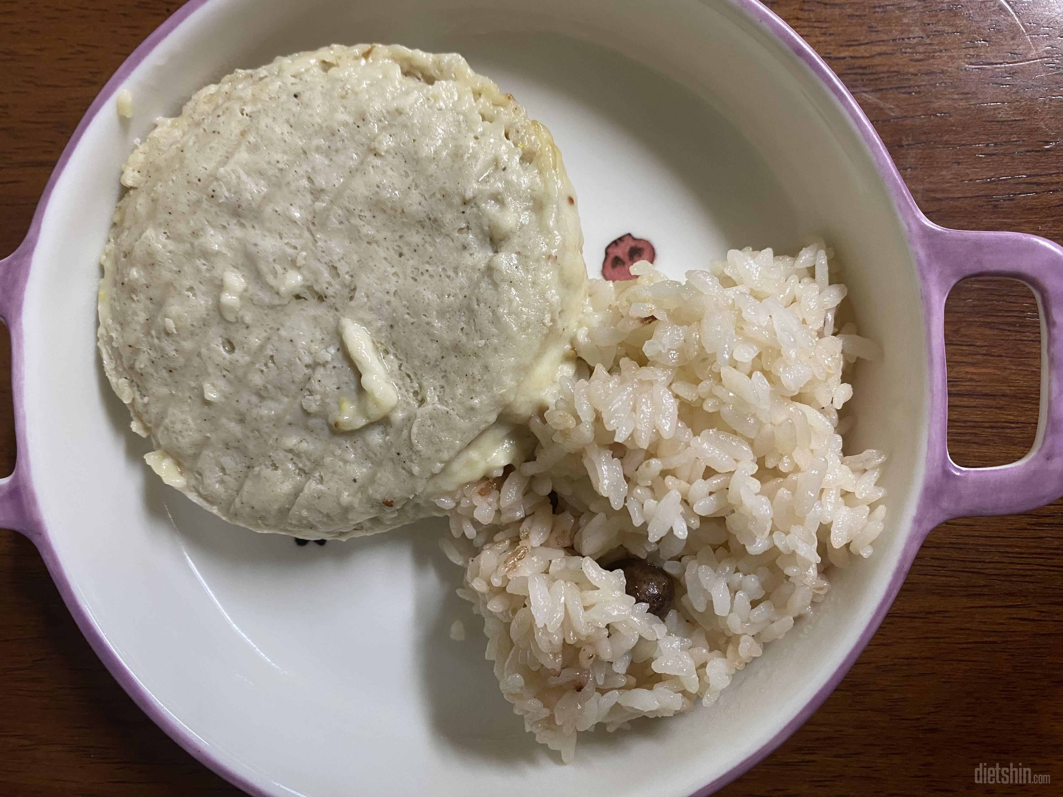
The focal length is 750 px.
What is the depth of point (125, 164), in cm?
14.4
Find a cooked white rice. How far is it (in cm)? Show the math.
Position in the image: (674, 492)
Opposite edges: (525, 722), (827, 254)
Apparent size = √((827 − 525)² + (722 − 254)²) = 557 px
Real size ≈ 10.1 cm
Depth = focal length × real size / apparent size = 750 × 10.1 / 557 = 13.6 cm
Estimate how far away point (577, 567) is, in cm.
13.7
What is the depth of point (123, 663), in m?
0.140
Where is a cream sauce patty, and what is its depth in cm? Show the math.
Position in the image: (337, 287)
Opposite edges: (167, 482), (507, 96)
Apparent size = √((507 − 167)² + (482 − 96)²) = 514 px
Real size ≈ 9.0 cm
Depth = focal length × real size / apparent size = 750 × 9.0 / 514 = 13.1 cm
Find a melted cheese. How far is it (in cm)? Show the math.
Position in the image: (370, 380)
Opposite edges: (359, 324), (367, 423)
Apparent size = √((367 − 359)² + (423 − 324)²) = 99 px
Real size ≈ 1.7 cm
Depth = focal length × real size / apparent size = 750 × 1.7 / 99 = 12.9 cm
